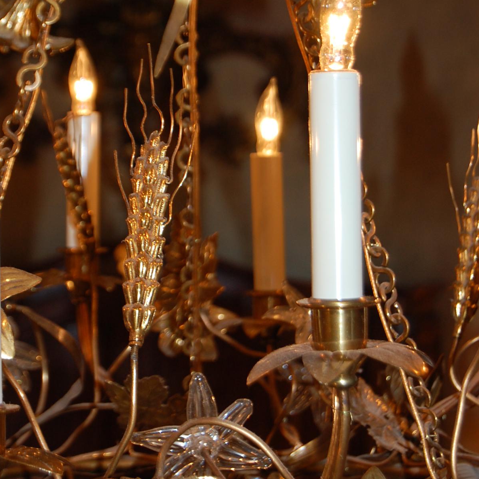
At its longest, the white candle sleeve at x=336, y=185 measures roughly 101 mm.
The camera is separated from the beige candle sleeve at x=269, y=222 by 1011 mm.
Tip to tip, the beige candle sleeve at x=269, y=222 measures about 97 mm.
The span of the white candle sleeve at x=336, y=185 from edge to edge is 21 mm.
The beige candle sleeve at x=269, y=222 measures 22 mm across.
As the crow flies, the beige candle sleeve at x=269, y=222 to the white candle sleeve at x=336, y=185 is 384 mm.
